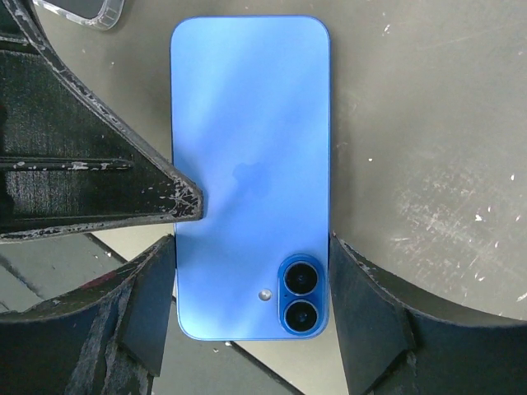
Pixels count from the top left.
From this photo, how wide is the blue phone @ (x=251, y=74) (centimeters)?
6.2 centimeters.
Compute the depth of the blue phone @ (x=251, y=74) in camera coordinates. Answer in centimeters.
13.8 centimeters.
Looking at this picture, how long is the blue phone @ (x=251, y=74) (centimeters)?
14.4 centimeters.
